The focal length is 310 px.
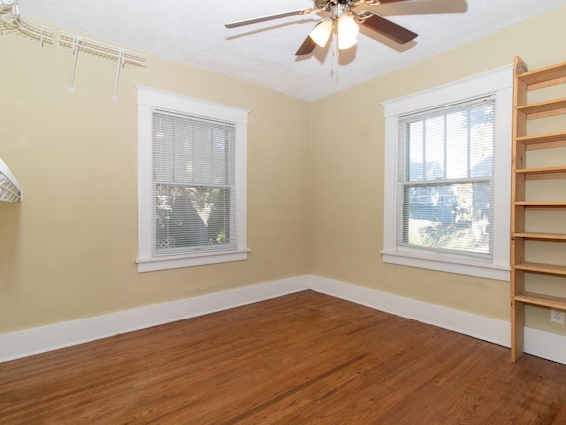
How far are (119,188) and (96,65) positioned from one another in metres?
1.09

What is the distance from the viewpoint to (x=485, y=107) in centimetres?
272

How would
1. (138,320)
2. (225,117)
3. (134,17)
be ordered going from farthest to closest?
(225,117), (138,320), (134,17)

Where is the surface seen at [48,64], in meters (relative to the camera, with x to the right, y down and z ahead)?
(-1.91, -1.21, 2.49)

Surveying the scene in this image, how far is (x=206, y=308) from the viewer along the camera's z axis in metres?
3.37

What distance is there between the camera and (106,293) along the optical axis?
2792 mm

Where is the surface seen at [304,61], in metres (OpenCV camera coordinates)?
(0.22, -1.56, 3.15)

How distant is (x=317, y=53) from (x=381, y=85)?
0.90m

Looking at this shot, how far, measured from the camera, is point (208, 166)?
3413mm

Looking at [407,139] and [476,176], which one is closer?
[476,176]

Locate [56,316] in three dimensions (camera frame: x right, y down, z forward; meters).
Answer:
(-1.89, 0.86, 2.55)

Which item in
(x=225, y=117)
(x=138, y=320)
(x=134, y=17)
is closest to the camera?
(x=134, y=17)

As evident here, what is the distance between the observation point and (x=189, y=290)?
10.7 feet

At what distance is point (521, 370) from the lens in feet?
7.21

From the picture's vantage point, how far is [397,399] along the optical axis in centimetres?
190

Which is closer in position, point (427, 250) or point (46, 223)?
point (46, 223)

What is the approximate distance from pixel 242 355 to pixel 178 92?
2593 millimetres

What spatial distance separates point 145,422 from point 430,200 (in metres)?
2.99

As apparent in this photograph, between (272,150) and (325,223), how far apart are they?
1.20m

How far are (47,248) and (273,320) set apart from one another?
2.10 meters

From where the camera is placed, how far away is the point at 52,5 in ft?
7.50

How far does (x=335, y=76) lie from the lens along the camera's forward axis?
350 centimetres

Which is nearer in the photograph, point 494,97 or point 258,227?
point 494,97
